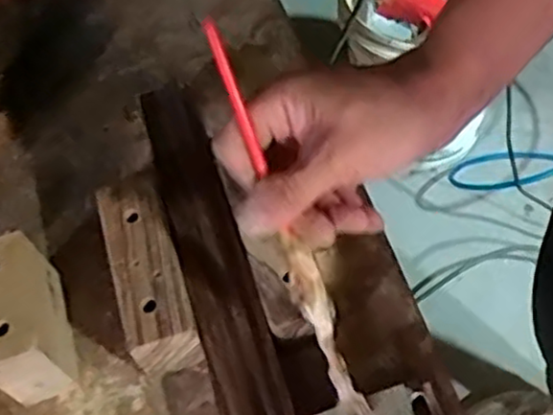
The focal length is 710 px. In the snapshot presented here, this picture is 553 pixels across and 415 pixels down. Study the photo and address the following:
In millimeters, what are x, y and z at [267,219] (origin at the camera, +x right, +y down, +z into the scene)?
(-4, 6, 382)

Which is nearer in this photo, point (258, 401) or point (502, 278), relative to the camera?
point (258, 401)

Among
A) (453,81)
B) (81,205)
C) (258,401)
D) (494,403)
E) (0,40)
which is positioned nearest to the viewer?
(453,81)

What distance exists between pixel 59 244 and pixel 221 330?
6.80 inches

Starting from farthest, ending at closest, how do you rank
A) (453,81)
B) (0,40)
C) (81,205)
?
(0,40) > (81,205) > (453,81)

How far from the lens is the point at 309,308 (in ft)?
1.36

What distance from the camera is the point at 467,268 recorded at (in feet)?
4.10

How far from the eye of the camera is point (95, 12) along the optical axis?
69.2cm

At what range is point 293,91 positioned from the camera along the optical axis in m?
0.37

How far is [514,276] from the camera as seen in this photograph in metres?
1.23

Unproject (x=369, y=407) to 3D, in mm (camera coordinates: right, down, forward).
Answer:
(58, 124, 436)

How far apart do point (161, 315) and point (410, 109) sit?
0.22 meters

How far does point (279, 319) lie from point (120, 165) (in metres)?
0.22

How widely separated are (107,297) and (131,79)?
0.712 ft

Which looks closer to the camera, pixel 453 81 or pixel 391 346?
pixel 453 81

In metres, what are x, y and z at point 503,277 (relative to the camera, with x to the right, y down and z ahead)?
(0.401, 0.124, 1.226)

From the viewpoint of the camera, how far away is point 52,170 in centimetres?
62.0

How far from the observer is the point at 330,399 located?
509 mm

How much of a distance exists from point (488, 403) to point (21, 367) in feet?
2.82

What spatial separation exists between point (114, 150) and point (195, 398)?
0.23 meters

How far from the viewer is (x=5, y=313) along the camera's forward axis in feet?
1.50

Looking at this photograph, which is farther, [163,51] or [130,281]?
[163,51]

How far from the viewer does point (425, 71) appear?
35.8cm
